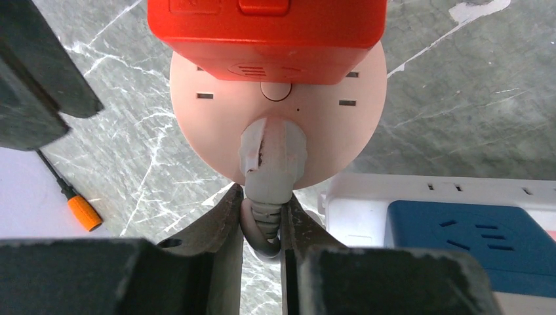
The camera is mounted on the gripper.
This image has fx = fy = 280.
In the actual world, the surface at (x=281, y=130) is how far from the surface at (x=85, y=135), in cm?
Approximately 39.3 centimetres.

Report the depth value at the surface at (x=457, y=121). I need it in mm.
Roughly 181 millimetres from the viewpoint.

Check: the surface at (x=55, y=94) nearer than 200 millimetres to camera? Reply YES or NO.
YES

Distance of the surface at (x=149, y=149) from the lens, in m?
Around 0.344 metres.

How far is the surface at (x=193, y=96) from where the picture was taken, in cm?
I'd estimate 13.3 centimetres.

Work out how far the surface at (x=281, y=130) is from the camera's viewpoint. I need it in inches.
Estimated at 4.7 inches.

